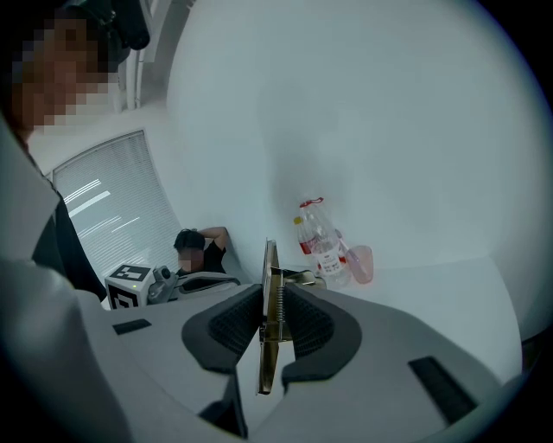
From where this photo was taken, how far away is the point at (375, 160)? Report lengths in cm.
~26 cm.
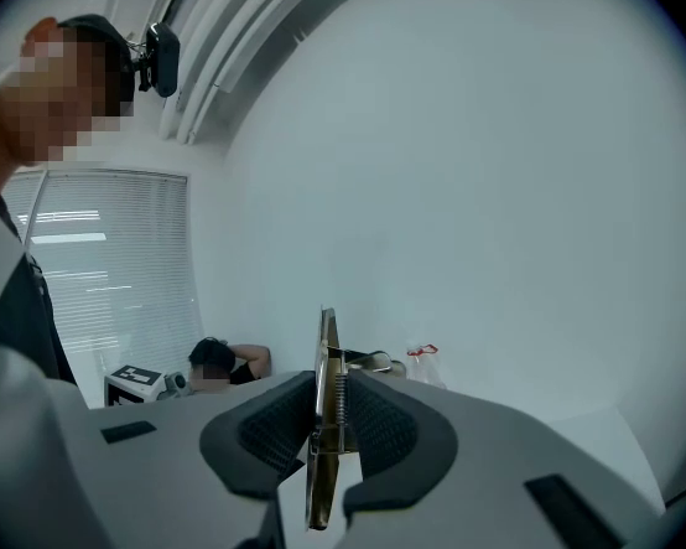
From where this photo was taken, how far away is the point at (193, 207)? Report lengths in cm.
~111 cm.
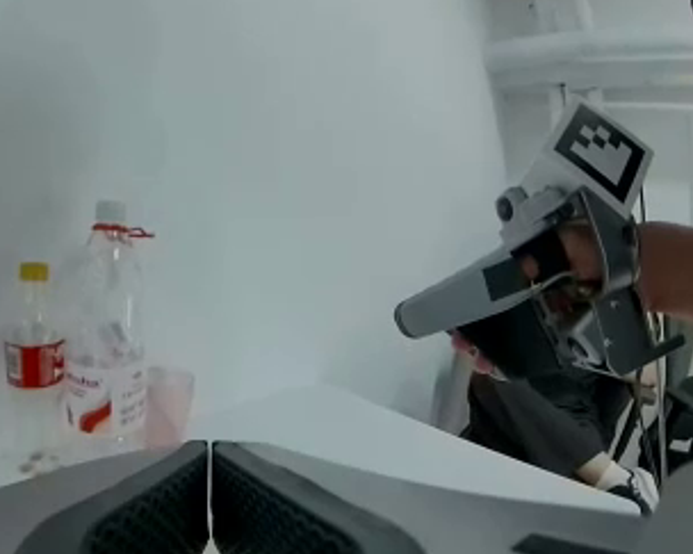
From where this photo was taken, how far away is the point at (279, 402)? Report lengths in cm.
~61 cm.
